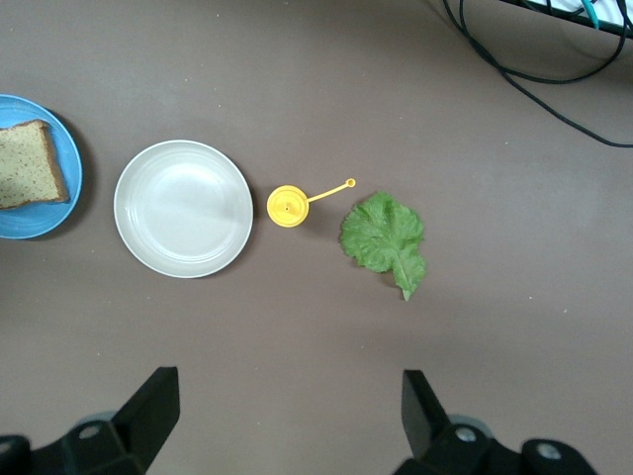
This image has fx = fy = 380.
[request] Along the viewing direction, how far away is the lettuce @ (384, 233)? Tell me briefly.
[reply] Maybe 22.8 inches.
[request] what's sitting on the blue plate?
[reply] A slice of bread is on the blue plate.
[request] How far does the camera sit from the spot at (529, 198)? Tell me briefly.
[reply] Estimated at 23.3 inches.
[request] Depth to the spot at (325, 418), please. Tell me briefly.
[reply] It's 24.9 inches away.
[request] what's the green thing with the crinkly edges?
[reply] It's a lettuce leaf.
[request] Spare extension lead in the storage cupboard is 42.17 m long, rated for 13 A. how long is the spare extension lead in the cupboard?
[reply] 42.17 m
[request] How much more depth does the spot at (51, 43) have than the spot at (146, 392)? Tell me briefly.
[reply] The spot at (51, 43) is 16.0 inches farther back.
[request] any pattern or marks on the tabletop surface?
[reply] mostly plain, a few small white specks
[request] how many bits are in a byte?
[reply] 8 bits
